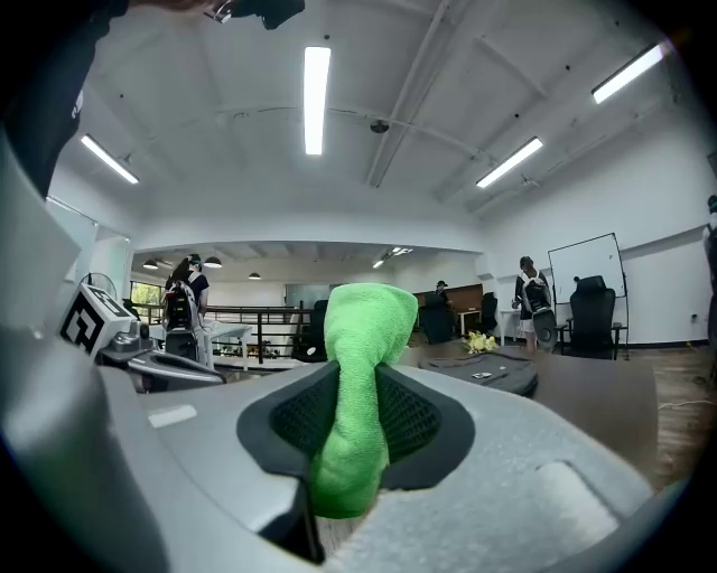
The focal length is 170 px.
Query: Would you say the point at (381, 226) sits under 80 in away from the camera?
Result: Nope
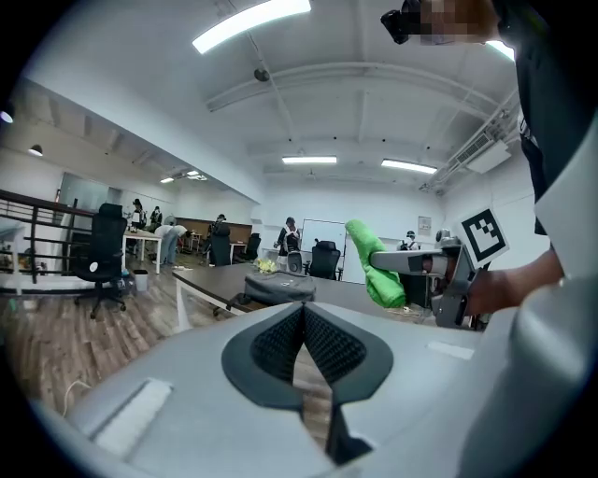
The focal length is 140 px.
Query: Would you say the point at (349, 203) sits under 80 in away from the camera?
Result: Nope
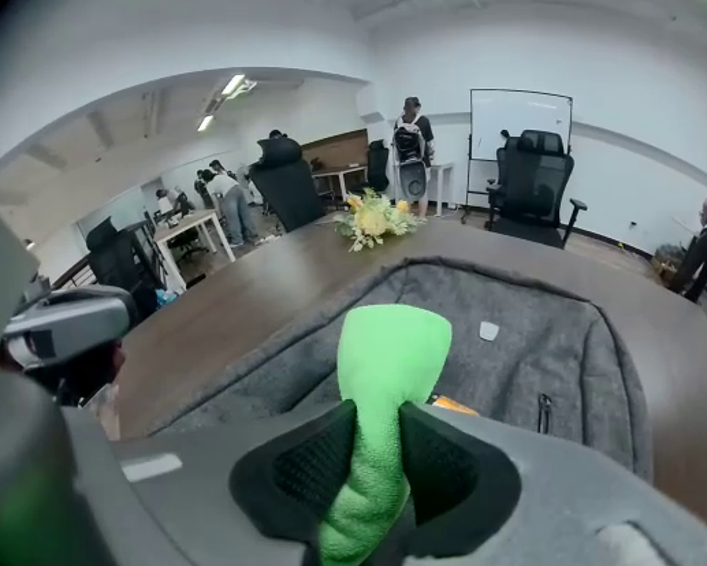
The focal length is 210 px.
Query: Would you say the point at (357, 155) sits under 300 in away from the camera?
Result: Yep
